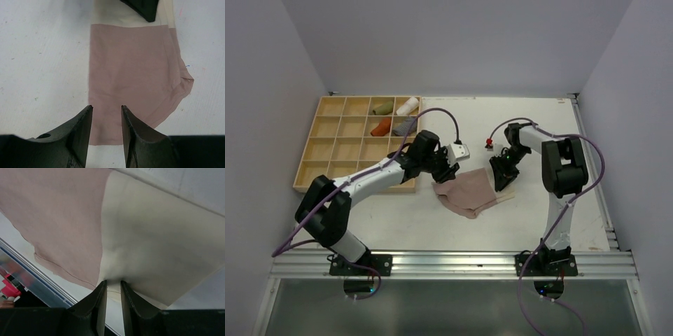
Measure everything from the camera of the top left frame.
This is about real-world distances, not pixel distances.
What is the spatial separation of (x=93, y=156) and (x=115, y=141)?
0.157 feet

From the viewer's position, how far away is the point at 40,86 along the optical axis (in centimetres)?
25.1

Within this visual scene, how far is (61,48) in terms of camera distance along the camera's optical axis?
0.254 metres

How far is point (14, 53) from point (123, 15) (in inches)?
8.60

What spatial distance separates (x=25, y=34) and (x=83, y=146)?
25.6 centimetres

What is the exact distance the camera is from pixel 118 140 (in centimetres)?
24.3

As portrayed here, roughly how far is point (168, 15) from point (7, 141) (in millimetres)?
291

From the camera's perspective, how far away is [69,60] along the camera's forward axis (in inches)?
9.93

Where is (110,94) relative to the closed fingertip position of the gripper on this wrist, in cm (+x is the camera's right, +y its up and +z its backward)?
(0.1, 0.8, -9.8)

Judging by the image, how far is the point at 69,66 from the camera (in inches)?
9.91

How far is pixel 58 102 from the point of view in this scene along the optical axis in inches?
9.80

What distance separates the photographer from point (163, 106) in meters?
0.244

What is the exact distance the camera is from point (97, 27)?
254 millimetres

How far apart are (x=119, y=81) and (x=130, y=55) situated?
5.2 cm

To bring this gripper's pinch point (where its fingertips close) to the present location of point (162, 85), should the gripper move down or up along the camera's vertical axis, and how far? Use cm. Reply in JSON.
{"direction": "up", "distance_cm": 2.4}

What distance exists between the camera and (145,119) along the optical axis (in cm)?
24.4

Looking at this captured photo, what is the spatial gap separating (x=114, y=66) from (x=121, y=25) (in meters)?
0.080

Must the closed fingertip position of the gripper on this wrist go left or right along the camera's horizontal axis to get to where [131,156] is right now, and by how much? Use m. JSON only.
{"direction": "right", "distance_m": 0.018}

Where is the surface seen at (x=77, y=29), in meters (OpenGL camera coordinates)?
(-0.069, 0.104, -0.255)

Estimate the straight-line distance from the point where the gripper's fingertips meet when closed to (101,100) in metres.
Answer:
0.100

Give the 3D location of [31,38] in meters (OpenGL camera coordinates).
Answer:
(-0.157, 0.088, -0.256)

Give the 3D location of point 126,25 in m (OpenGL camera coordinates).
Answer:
(0.022, 0.111, -0.253)
